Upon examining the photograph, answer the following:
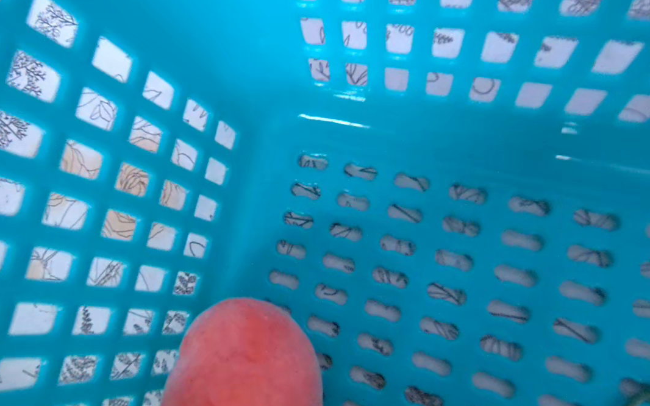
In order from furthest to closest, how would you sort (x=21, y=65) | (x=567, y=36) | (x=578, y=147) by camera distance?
(x=578, y=147), (x=567, y=36), (x=21, y=65)

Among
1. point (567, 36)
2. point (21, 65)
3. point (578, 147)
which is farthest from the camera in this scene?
point (578, 147)

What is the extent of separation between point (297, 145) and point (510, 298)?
7.2 centimetres

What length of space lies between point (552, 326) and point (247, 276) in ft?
0.272

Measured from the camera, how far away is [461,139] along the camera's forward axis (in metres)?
0.123

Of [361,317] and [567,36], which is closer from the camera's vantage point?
[567,36]

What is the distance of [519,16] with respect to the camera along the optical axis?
8.7cm

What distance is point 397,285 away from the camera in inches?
4.81

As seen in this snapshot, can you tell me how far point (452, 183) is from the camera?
0.406 feet

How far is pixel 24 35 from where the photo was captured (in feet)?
0.212

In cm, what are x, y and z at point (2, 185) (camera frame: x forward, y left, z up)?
(6.7, 5.9, 0.3)

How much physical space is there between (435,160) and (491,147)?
14 mm

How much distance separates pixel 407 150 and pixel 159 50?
0.074 metres

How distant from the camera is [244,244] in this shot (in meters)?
0.128

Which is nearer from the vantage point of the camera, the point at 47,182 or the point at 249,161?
the point at 47,182

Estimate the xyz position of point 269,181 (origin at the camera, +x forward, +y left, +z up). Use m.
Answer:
(0.131, 0.019, 0.006)

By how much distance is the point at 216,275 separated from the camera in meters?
0.123

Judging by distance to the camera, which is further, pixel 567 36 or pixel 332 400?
pixel 332 400

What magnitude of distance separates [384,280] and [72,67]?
93 millimetres

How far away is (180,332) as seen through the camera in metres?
0.113

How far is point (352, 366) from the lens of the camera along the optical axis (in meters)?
0.118

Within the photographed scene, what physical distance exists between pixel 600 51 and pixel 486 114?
27 mm

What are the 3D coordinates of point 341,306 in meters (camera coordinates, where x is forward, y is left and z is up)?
(0.122, -0.004, -0.029)
